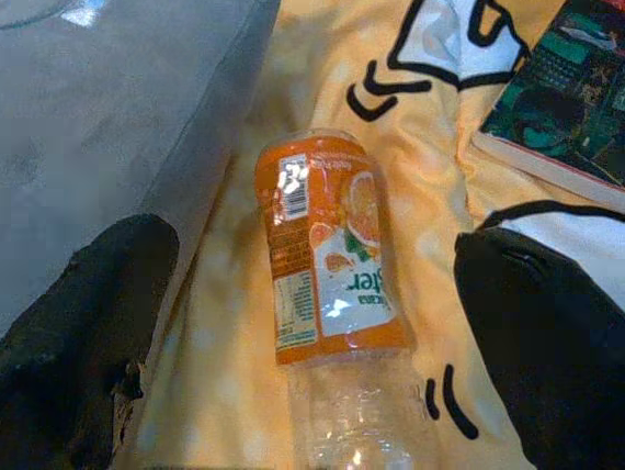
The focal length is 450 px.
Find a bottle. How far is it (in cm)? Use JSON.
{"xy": [336, 272], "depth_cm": 18.1}
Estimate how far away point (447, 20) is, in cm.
22.5
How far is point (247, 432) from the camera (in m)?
0.189
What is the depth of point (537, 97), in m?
0.208
